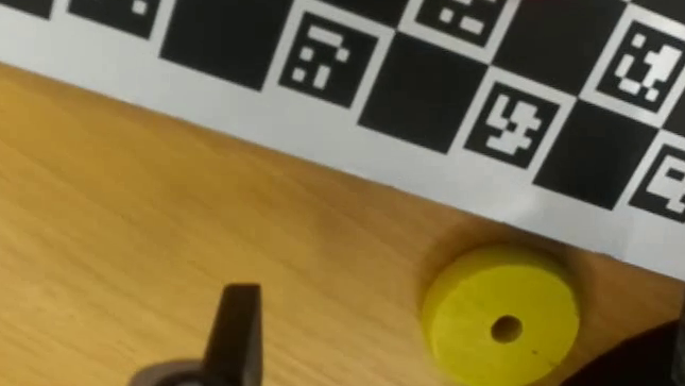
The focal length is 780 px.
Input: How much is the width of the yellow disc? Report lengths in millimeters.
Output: I'd estimate 36 millimetres.
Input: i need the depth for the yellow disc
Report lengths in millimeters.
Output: Its depth is about 177 millimetres.
